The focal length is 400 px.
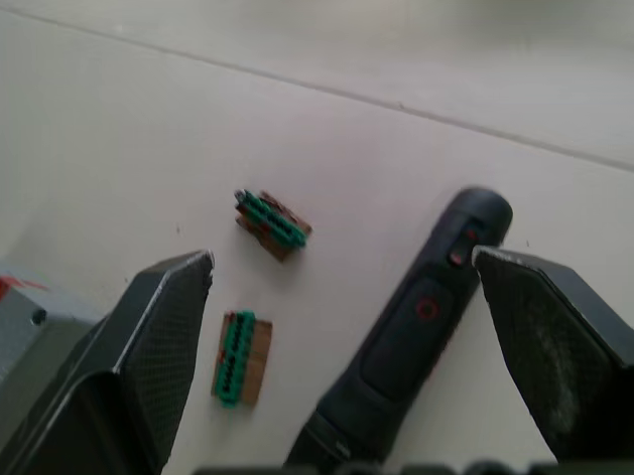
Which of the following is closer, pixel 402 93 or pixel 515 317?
pixel 515 317

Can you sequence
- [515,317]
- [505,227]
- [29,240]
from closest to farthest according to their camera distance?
1. [515,317]
2. [505,227]
3. [29,240]

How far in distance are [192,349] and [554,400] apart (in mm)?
72

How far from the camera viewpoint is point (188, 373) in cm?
8.5

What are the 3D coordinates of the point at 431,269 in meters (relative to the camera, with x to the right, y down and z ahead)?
(0.054, 0.015, 0.186)

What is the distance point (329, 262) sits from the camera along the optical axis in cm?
22.6

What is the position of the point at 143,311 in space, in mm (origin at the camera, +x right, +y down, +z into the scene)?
(-29, 13, 66)

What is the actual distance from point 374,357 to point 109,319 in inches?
5.29

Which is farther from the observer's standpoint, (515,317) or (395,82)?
(395,82)

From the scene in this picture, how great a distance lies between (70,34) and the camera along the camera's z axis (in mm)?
323

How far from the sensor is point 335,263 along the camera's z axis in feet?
0.739

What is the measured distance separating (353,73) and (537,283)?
228 millimetres

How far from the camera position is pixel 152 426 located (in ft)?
0.216

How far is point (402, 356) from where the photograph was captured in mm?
174

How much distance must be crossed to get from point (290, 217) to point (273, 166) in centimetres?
4.3

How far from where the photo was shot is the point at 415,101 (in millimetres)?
253

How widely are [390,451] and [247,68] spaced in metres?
0.257

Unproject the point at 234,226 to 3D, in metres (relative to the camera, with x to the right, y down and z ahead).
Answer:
(-0.051, -0.007, 0.243)

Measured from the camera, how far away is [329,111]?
10.26 inches

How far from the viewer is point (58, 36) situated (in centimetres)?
32.4

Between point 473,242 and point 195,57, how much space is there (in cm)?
24.1

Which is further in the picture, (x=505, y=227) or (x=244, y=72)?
(x=244, y=72)

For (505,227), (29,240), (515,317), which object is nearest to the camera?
(515,317)
